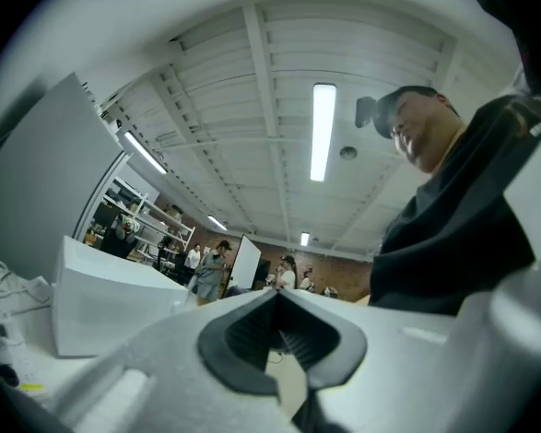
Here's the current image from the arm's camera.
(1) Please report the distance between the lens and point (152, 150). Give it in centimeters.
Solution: 246.7
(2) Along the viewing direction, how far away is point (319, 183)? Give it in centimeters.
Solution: 242.3
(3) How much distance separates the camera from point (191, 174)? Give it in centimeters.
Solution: 304.7
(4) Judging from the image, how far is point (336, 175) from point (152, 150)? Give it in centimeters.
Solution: 388.6
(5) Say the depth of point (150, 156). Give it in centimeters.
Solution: 207.9
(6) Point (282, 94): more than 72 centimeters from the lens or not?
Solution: yes
